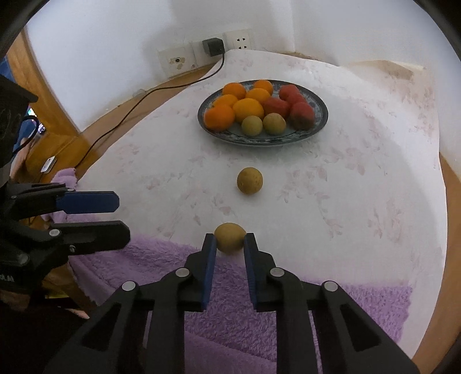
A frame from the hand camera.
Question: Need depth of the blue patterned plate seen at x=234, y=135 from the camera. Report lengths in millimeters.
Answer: 202 millimeters or so.

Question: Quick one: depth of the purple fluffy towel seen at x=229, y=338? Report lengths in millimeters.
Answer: Estimated at 93 millimeters.

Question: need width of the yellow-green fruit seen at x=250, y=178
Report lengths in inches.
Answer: My estimate is 0.9 inches.

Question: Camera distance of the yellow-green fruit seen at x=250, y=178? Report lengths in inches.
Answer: 5.9 inches or so.

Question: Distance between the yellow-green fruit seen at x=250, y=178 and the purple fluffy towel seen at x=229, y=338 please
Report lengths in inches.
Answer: Approximately 5.0 inches.

